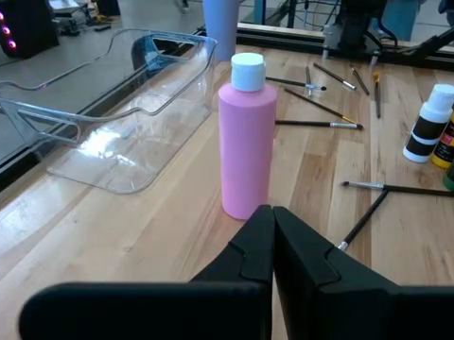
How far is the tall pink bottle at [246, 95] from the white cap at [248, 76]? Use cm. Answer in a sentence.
Going straight from the tall pink bottle at [246, 95] to the white cap at [248, 76] covers 1.6 centimetres.
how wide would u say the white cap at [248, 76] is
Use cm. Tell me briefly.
The white cap at [248, 76] measures 2.6 centimetres across.
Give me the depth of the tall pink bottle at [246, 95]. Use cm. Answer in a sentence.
Measured from the camera, the tall pink bottle at [246, 95] is 24.4 centimetres away.
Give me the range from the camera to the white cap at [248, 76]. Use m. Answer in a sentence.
Measured from the camera, the white cap at [248, 76] is 0.234 metres away.
